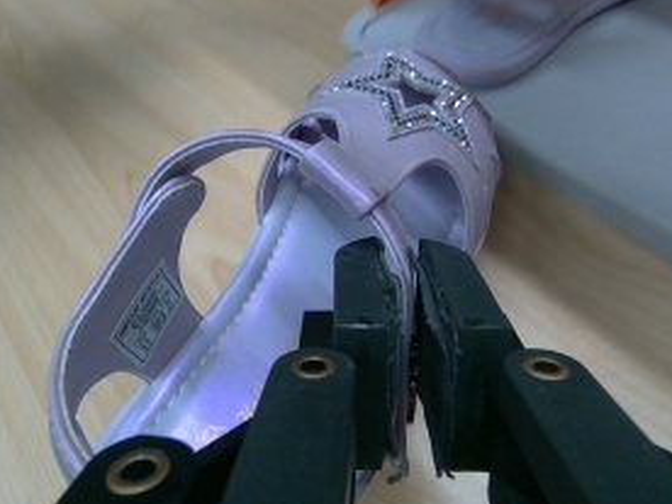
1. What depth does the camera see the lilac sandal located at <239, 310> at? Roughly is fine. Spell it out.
one hundred sixty-six millimetres
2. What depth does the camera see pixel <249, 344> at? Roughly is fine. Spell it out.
one hundred sixty-two millimetres
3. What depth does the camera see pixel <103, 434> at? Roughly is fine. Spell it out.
one hundred sixty-nine millimetres
